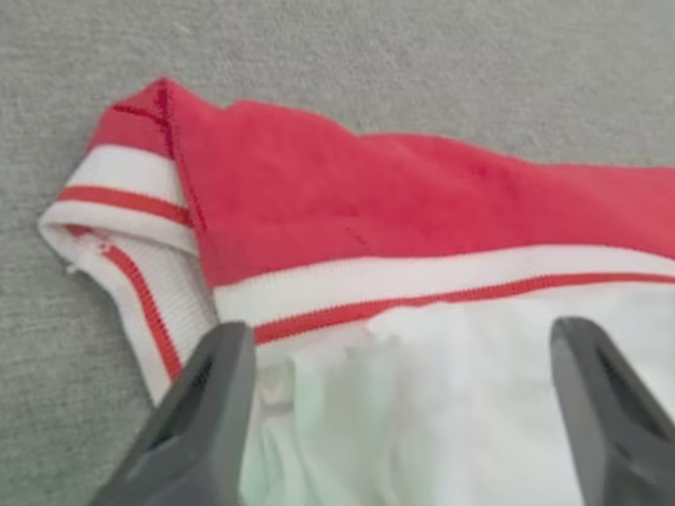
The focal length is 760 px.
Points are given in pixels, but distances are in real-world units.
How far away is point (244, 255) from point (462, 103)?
0.113 meters

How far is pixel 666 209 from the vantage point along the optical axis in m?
0.236

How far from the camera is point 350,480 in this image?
5.10 inches

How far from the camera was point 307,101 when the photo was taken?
210mm

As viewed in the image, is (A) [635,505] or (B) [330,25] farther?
(B) [330,25]

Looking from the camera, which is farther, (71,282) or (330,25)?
(330,25)

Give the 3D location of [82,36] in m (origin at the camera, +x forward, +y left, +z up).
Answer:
(0.191, 0.063, 0.055)

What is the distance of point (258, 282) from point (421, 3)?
0.151m

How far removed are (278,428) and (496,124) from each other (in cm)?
14.3

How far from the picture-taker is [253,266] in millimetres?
155

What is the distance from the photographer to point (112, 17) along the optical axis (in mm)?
198

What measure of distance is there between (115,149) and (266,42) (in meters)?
0.071

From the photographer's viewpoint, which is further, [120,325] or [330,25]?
[330,25]

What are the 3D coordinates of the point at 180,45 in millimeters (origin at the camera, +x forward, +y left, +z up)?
(202, 41, 56)

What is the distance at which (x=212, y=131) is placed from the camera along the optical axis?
16.7 cm

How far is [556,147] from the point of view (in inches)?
9.71

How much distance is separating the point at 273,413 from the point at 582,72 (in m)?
0.207

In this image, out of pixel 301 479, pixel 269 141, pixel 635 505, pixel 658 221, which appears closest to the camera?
pixel 635 505

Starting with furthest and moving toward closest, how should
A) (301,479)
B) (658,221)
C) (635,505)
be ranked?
(658,221), (301,479), (635,505)

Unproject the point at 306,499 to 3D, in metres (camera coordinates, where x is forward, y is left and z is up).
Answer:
(0.129, 0.005, -0.041)

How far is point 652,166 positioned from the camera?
26.6 centimetres

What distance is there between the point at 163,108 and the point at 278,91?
4.5 cm

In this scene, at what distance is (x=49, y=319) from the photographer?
0.150m
